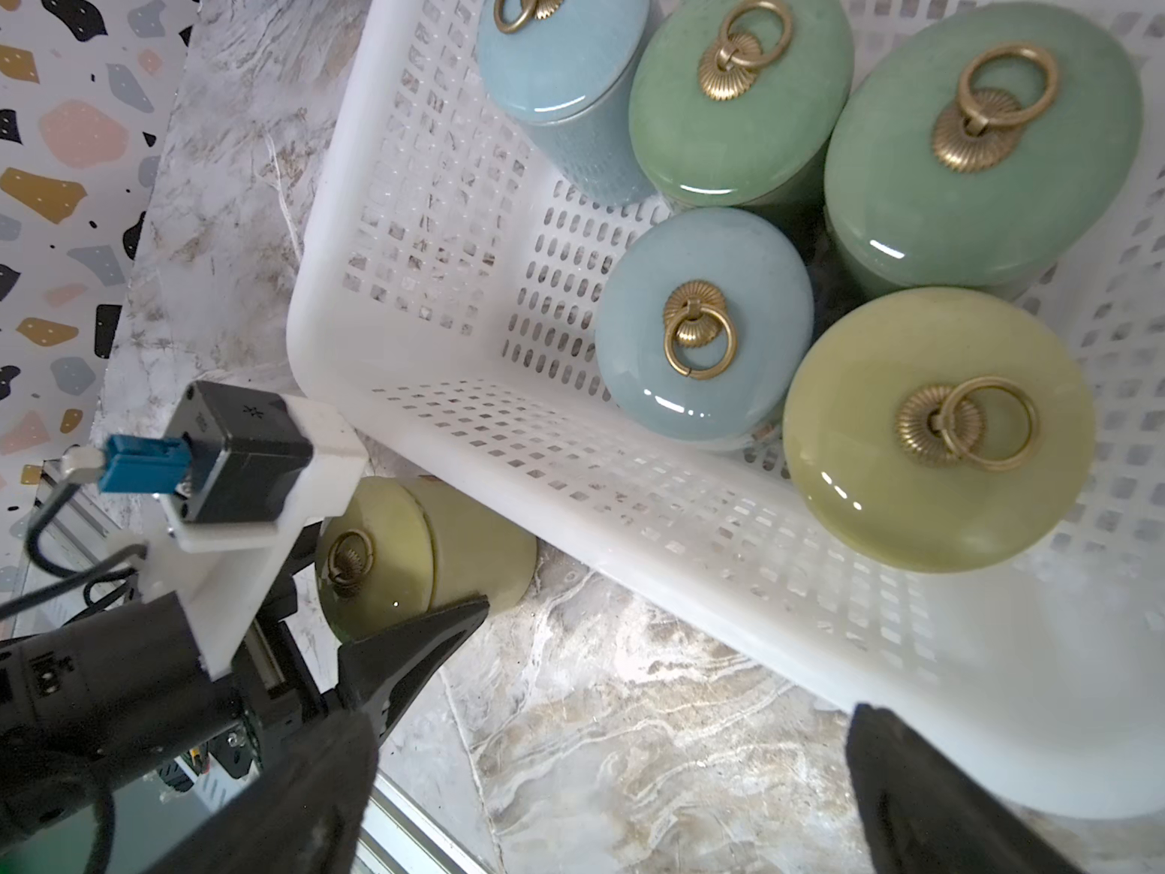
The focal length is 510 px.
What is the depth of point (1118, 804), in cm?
12.1
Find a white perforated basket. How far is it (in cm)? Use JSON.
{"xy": [1082, 667], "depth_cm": 14.3}
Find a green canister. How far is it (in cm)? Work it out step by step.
Position in the image: (742, 79)
Opposite edges: (635, 80), (833, 128)
Size in the image = sqrt((833 - 635)^2 + (128 - 80)^2) = 204 px
True size: about 7.4 cm
Depth = focal length * true size / size in the image = 510 * 7.4 / 204 = 18.5 cm
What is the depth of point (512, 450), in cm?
21.2
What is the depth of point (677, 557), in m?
0.168
